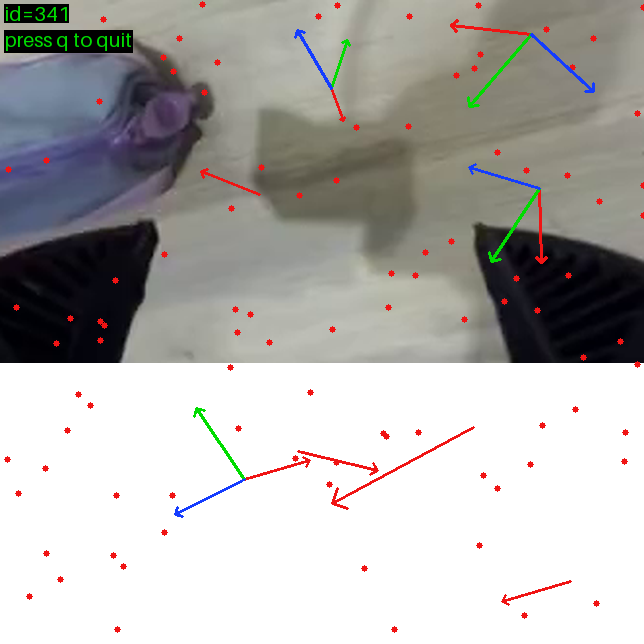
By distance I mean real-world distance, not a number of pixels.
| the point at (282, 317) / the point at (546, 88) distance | 17.6cm |
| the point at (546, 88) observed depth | 33.3cm |
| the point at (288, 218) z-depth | 36.4cm |
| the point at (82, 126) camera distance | 29.9cm |
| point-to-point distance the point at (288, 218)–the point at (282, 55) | 8.3cm |
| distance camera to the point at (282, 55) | 34.9cm |
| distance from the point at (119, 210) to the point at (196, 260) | 4.9cm |
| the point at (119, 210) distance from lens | 36.2cm |
